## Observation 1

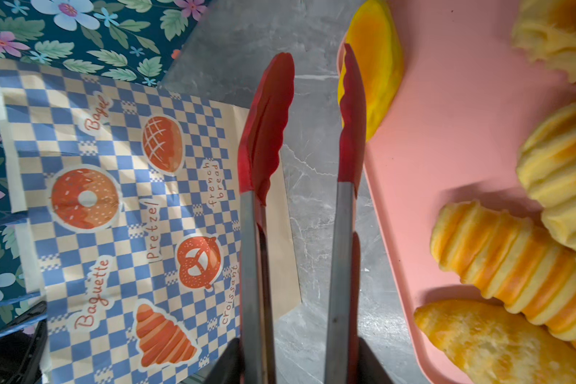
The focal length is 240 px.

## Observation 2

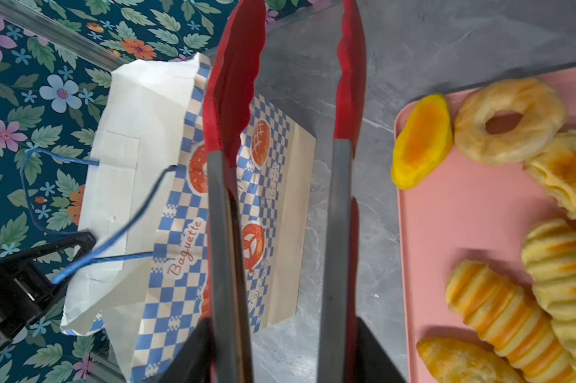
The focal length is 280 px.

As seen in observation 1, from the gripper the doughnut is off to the left.
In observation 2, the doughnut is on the right.
